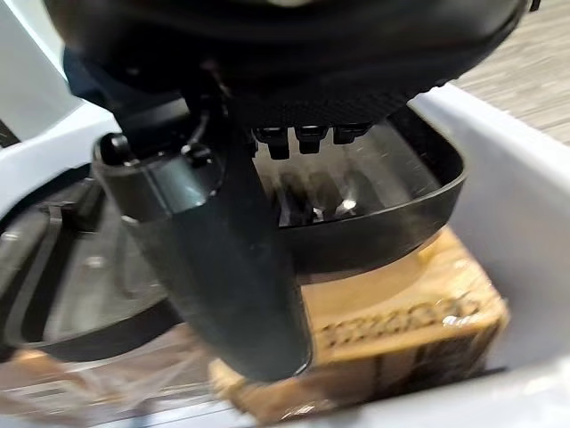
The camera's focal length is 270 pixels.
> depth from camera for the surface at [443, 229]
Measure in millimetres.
161 millimetres
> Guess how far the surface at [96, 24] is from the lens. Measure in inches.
1.7 inches
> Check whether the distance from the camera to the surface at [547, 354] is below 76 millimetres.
No
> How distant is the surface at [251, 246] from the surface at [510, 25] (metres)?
0.067 metres
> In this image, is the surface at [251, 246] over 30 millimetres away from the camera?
Yes
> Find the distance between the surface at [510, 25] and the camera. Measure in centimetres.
4.8 centimetres
